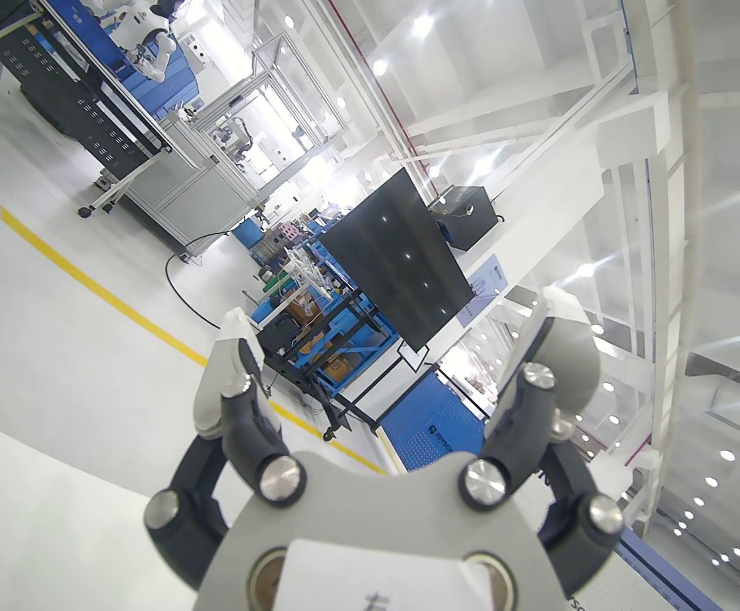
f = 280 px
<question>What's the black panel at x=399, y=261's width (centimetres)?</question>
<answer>That'd be about 80.2 cm.</answer>
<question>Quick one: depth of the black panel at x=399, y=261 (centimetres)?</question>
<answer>It's roughly 220.9 cm from the lens.</answer>
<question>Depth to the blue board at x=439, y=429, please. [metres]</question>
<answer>I'd estimate 3.031 m.</answer>
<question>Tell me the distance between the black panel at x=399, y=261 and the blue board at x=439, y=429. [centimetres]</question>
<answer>Close to 197.6 cm.</answer>
